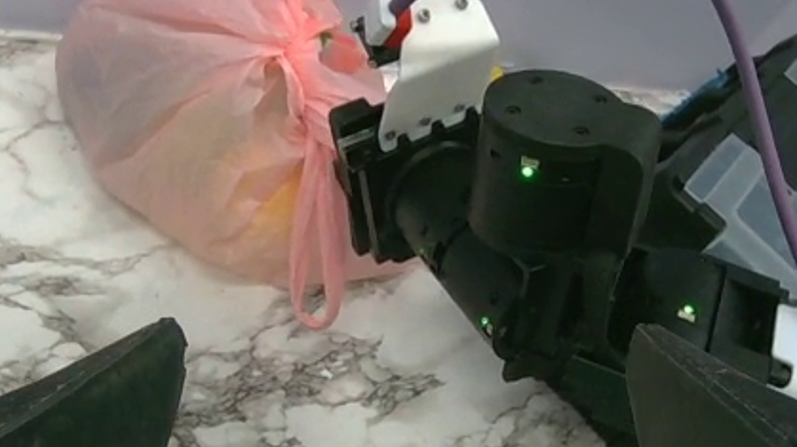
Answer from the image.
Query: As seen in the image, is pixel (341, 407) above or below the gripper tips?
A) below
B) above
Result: A)
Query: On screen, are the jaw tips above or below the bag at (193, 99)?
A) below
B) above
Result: A)
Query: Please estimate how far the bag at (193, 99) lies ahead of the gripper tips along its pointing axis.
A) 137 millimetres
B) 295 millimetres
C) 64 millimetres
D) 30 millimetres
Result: B)
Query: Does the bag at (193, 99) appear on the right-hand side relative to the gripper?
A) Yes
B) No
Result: B)
